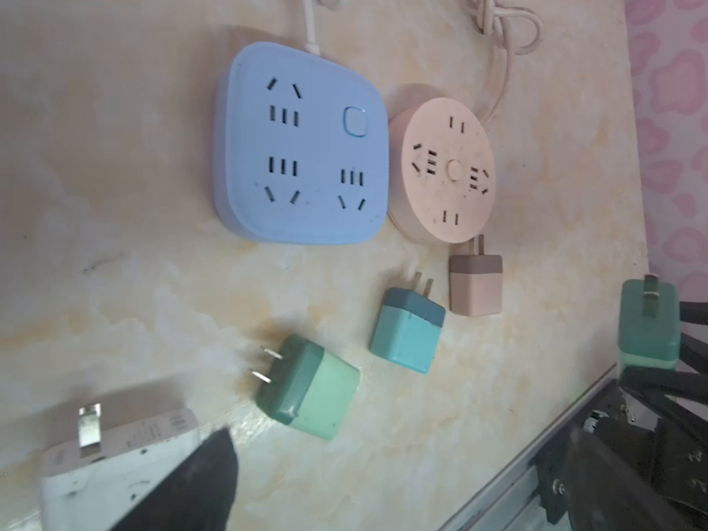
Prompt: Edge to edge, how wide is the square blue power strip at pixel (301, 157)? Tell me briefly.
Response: 3.9 inches wide.

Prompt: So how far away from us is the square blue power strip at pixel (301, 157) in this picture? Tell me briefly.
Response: About 8.0 inches from the camera.

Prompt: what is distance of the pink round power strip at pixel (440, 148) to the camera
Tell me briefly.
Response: It's roughly 10.8 inches from the lens.

